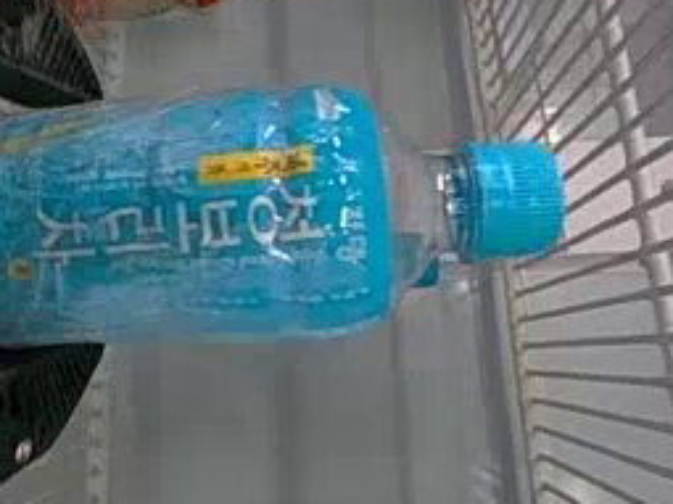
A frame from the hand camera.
**If the photo is flipped horizontally, on which side of the blue cap near (508, 183) would the blue bottle near (233, 217) appear: left or right?**
Right.

**If the photo were rotated 180 degrees, which side of the blue bottle near (233, 217) would the blue cap near (508, 183) be on, left or right?**
Left.

